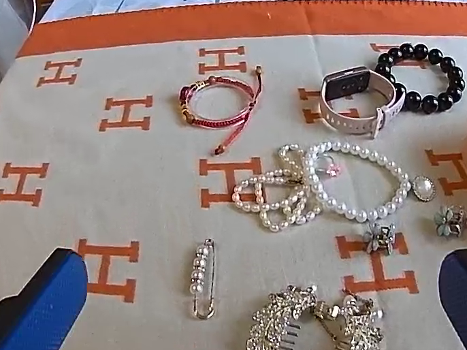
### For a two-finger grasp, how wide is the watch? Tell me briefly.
Probably around 0.063 m.

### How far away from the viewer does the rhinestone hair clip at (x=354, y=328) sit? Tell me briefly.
Close to 0.213 m.

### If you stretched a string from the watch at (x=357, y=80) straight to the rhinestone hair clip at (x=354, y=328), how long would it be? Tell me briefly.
Straight line: 0.207 m.

